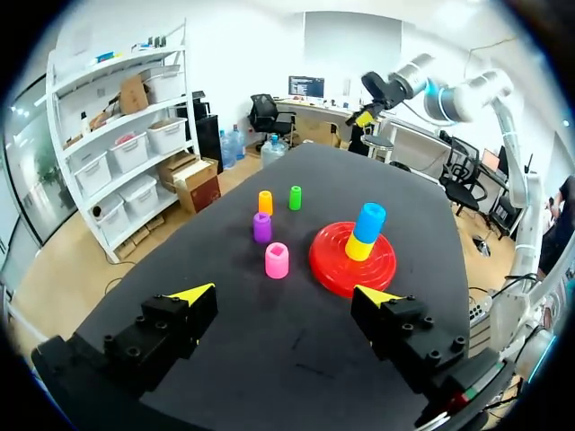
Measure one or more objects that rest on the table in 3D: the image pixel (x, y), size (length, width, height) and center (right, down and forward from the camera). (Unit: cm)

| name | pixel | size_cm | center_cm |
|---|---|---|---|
| pink cup | [277, 254] | [3.8, 3.2, 5.6] | [-1.7, 7.9, 31.0] |

